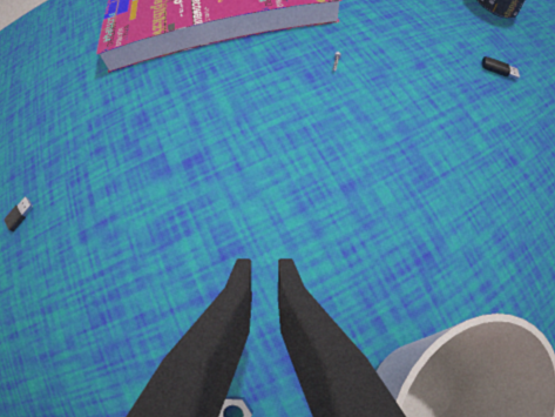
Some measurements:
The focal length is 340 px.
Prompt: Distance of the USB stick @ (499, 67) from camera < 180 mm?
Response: No.

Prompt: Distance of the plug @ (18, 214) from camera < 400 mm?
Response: Yes.

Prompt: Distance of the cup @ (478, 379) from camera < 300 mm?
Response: Yes.

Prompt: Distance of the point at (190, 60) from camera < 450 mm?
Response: Yes.

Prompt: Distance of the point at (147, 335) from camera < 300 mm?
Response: Yes.

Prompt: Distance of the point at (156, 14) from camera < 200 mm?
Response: No.

